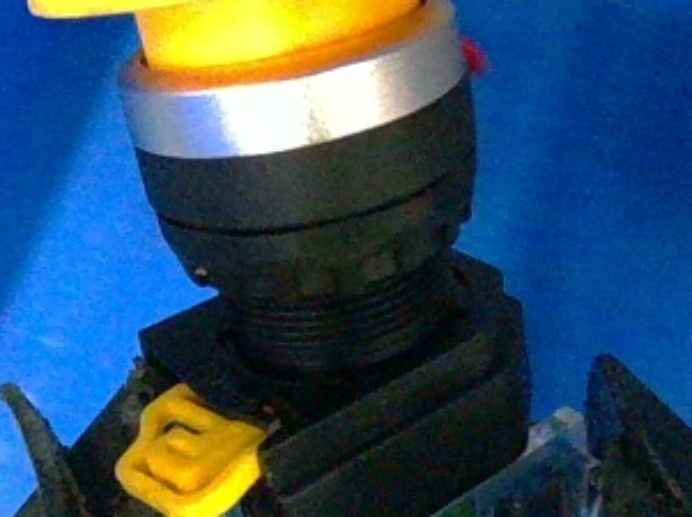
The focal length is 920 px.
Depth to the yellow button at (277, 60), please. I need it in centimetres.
about 7 cm
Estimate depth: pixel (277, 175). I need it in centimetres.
about 7 cm
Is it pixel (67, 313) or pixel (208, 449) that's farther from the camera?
pixel (67, 313)
